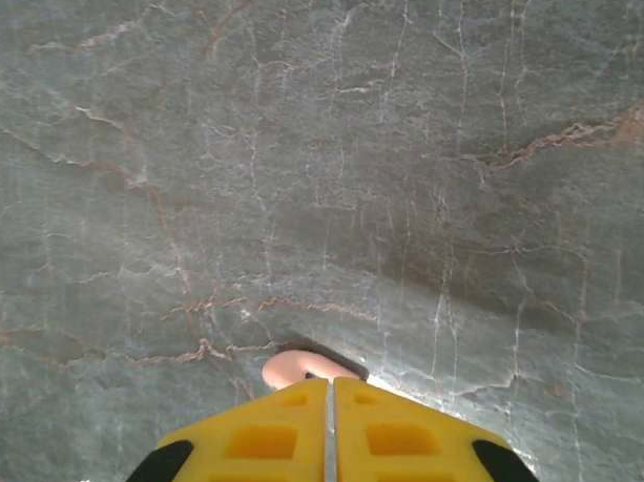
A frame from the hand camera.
Query: From this vantage point, how far off is the spot at (x=18, y=34)? Answer in a sentence.
Result: The range from the camera to the spot at (x=18, y=34) is 0.166 meters.
Query: What distance separates the spot at (x=205, y=229) from the camera? Answer in a sentence.
Result: The spot at (x=205, y=229) appears at a camera distance of 0.146 meters.
Query: What's the as-the-crow-flies distance from the spot at (x=44, y=203) to the spot at (x=60, y=241)? Answer in a sentence.
Result: Going straight from the spot at (x=44, y=203) to the spot at (x=60, y=241) covers 0.018 meters.
